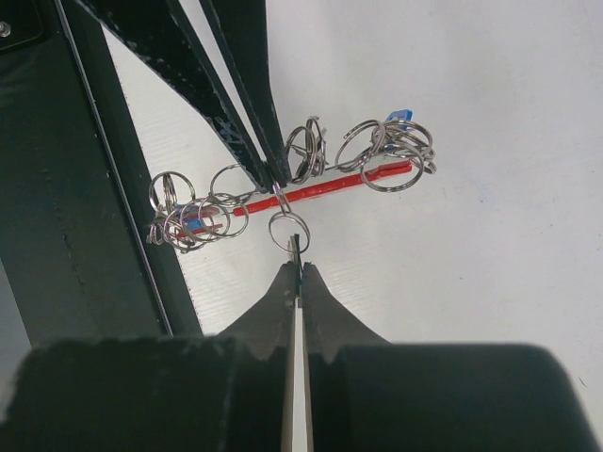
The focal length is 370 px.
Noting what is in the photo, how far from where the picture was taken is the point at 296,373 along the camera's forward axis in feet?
0.343

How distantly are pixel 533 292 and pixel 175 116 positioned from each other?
39.0 cm

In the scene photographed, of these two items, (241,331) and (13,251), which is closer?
(241,331)

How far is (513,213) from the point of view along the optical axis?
0.356 meters

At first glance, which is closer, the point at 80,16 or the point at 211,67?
the point at 211,67

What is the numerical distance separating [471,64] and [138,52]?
35.1 cm

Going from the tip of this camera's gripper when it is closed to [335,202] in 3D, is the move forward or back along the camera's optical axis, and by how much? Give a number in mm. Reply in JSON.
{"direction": "forward", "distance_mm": 207}

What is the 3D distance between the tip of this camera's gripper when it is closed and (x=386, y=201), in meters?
0.227

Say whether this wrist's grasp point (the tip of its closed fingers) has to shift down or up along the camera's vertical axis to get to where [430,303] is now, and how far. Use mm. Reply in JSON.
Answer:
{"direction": "down", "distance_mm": 54}

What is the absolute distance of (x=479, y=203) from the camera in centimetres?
35.5

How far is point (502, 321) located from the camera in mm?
360

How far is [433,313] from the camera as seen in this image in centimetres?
36.0

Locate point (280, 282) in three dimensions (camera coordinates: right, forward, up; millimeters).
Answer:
(-7, 123, -17)

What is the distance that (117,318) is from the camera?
36.0 centimetres

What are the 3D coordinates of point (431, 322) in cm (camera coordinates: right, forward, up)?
(12.6, 36.1, -9.0)

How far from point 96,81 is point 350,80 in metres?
0.247

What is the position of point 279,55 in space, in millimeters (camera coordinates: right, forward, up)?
(-22, 351, 169)

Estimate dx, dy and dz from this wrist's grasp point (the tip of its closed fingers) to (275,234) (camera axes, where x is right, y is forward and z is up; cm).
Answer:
(-2.5, 20.9, 1.4)

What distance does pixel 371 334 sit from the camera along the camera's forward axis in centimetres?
8.2

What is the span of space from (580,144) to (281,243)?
1.004 feet

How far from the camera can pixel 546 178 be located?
1.162ft

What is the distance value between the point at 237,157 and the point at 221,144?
0.246 metres

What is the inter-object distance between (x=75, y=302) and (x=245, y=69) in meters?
0.353

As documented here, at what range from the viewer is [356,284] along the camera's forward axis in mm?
360

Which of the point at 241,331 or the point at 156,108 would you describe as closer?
the point at 241,331
